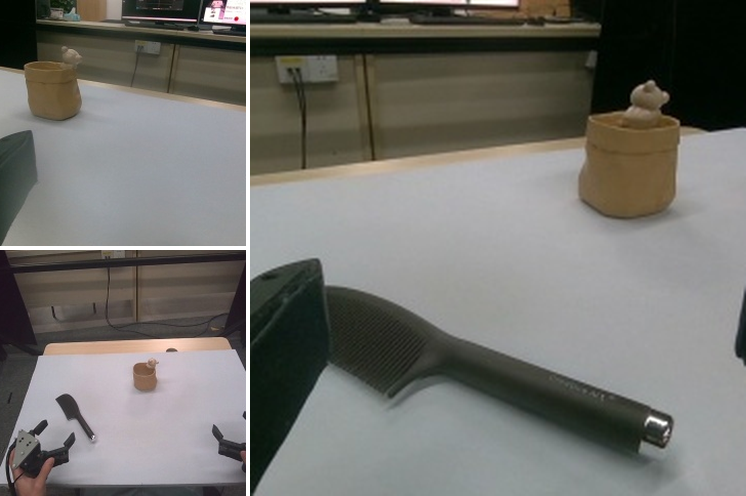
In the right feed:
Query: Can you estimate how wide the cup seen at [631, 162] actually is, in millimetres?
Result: approx. 75 mm
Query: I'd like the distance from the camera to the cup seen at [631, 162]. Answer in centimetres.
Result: approx. 36.1 cm
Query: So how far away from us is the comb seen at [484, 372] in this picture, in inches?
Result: approx. 8.3 in
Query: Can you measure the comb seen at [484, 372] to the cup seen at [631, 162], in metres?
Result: approx. 0.230 m
